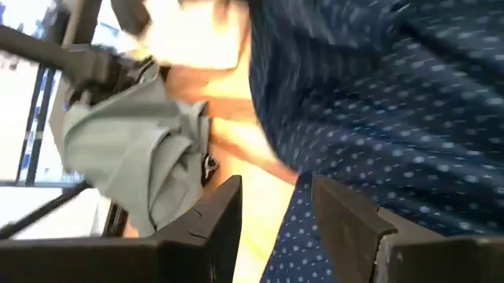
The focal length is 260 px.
(1) Does the cloth at 135,137 lie left or right of the jaws?
Solution: Easy: left.
(2) The navy garment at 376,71 sideways from the fingers: how far?
Solution: 10.0 centimeters right to line up with the navy garment.
(3) As the gripper's camera sees it, which way, up or down, to aim at the navy garment?
Solution: Move up in the image.
(4) Estimate how far from the lens the cloth at 135,137 is.
Solution: 36.6 centimeters from the camera.
